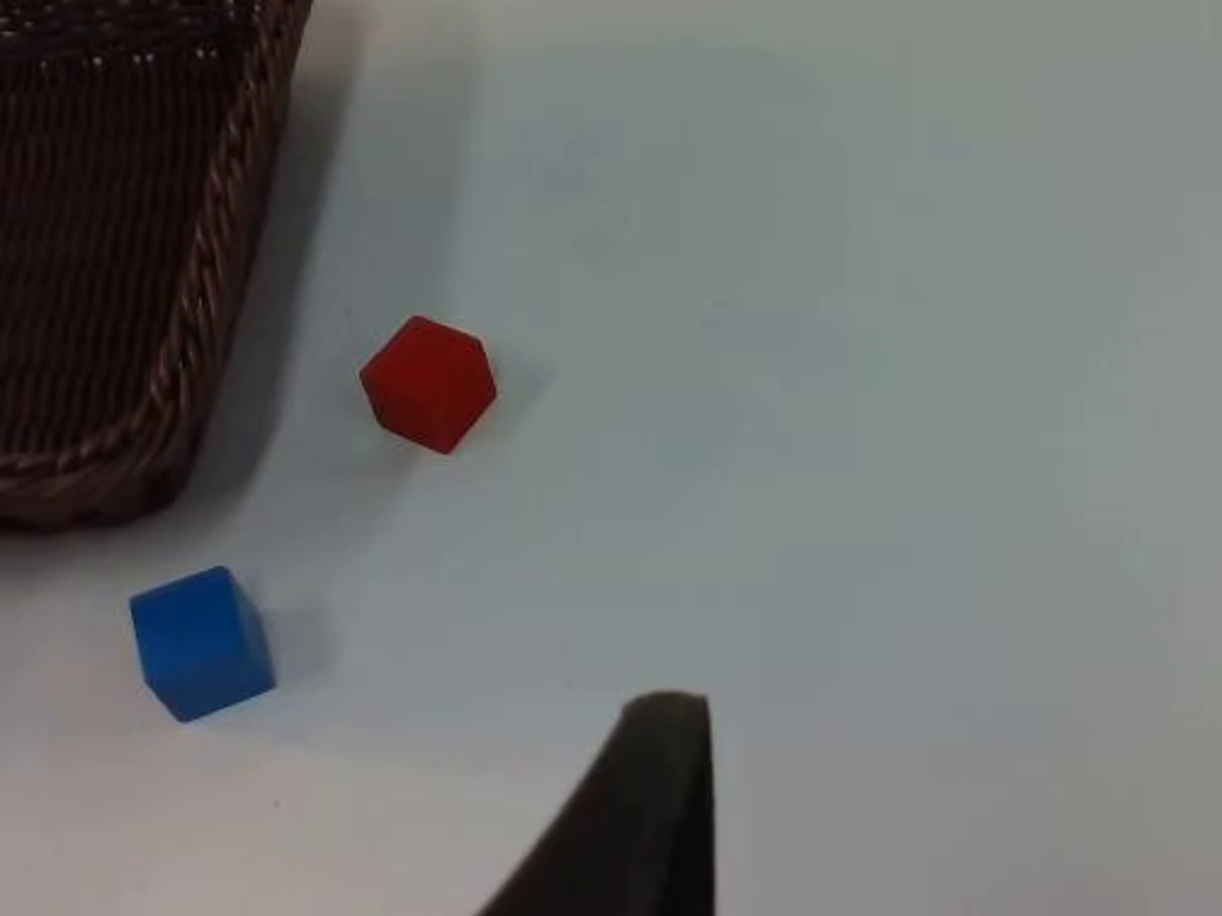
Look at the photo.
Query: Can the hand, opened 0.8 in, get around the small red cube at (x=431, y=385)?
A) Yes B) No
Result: B
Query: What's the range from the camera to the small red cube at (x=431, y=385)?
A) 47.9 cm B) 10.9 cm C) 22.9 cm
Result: A
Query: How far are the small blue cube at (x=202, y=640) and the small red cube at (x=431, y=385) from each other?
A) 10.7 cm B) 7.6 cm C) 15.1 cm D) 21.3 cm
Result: A
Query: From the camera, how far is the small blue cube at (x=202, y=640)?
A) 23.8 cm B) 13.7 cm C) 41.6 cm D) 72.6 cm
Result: C
